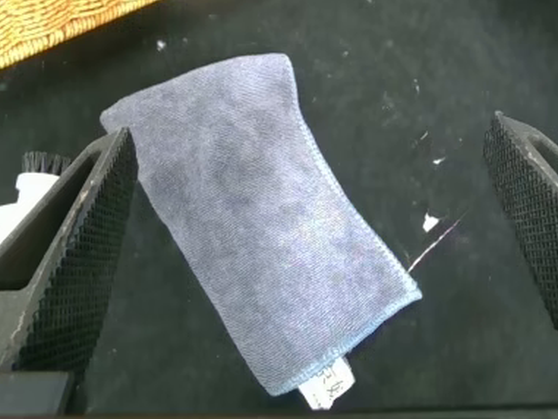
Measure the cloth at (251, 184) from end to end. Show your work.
True size: about 16.7 cm
Opposite edges: (185, 75), (351, 349)
Apparent size = sqrt((351 - 185)^2 + (349 - 75)^2) = 320 px
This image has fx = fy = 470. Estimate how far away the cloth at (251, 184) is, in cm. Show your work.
Distance from the camera = focal length * true size / apparent size = 470 * 16.7 / 320 = 24.5 cm
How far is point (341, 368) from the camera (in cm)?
23.2
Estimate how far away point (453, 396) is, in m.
0.264
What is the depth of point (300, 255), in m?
0.248
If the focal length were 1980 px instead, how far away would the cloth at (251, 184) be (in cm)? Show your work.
Distance from the camera = focal length * true size / apparent size = 1980 * 16.7 / 320 = 103.3 cm
